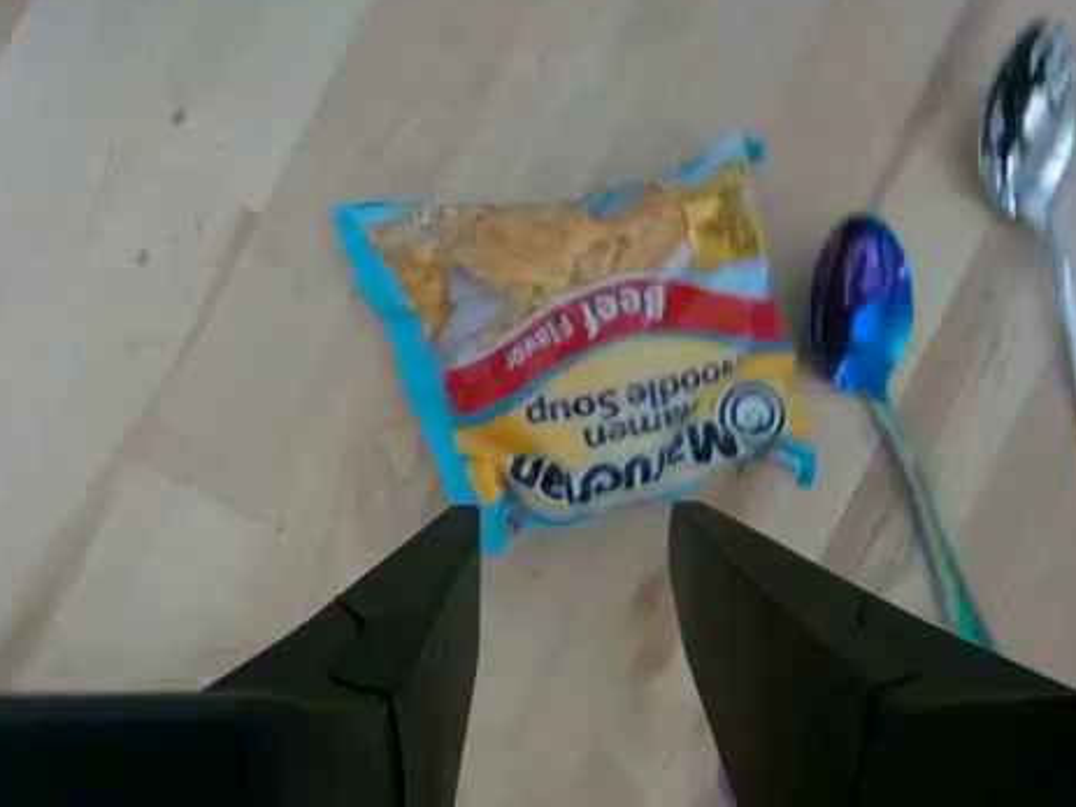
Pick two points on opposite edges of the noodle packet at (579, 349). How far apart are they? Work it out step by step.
Actual size ≈ 12.1 cm
Edges: (403, 380), (779, 315)
Apparent size = √((779 − 403)² + (380 − 315)²) = 382 px
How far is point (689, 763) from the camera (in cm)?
27.6
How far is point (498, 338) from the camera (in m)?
0.219
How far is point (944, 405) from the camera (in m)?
0.281
